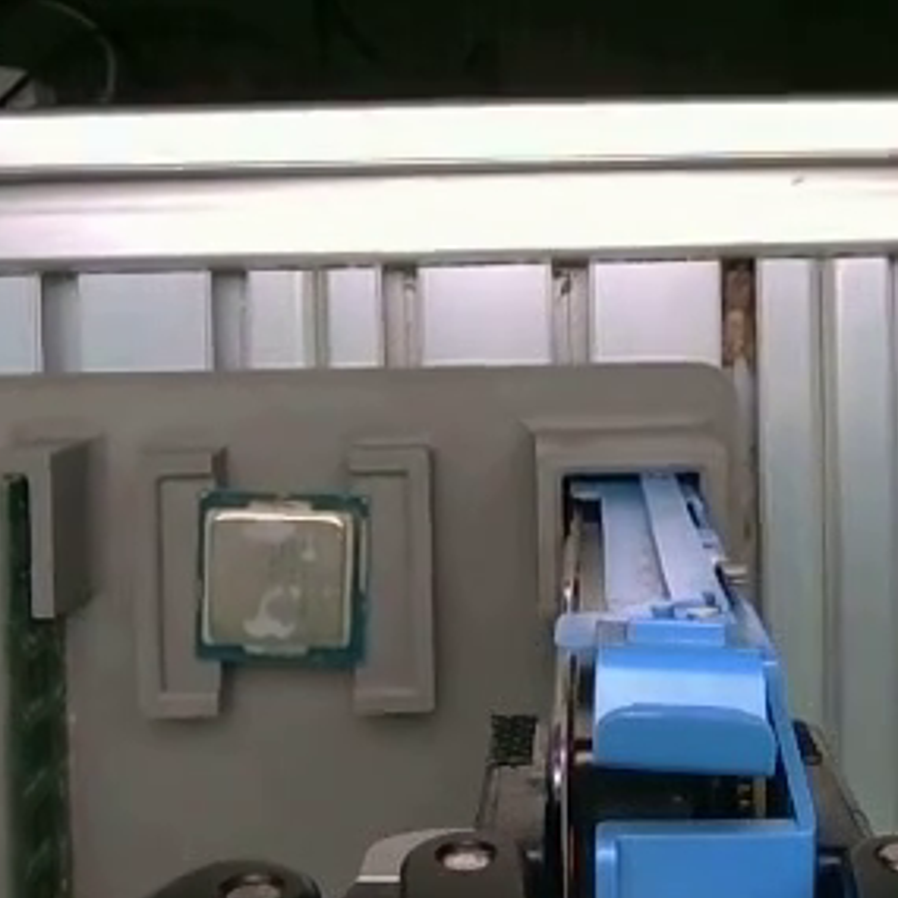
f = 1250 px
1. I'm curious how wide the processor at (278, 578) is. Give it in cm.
3.6 centimeters
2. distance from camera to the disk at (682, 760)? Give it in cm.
12.6 centimeters
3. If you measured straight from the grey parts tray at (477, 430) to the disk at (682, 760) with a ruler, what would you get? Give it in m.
0.164 meters
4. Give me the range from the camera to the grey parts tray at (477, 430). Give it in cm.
28.6 centimeters
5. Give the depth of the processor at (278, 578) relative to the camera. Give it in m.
0.272 meters
